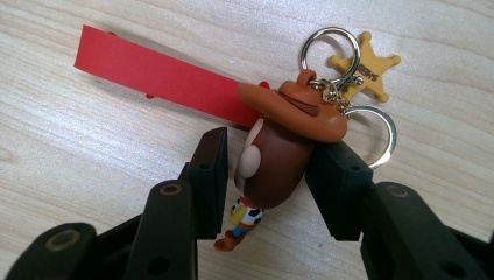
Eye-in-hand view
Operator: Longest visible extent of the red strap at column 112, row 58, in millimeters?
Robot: Approximately 66 millimeters.
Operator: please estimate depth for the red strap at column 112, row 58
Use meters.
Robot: Approximately 0.090 meters.
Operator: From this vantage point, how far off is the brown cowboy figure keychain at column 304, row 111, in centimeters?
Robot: Approximately 7.6 centimeters.
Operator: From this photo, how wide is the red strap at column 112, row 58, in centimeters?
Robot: Approximately 1.5 centimeters.
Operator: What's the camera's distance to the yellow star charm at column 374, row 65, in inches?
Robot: Approximately 4.2 inches.
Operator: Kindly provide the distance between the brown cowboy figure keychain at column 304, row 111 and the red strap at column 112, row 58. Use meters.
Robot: Approximately 0.070 meters.
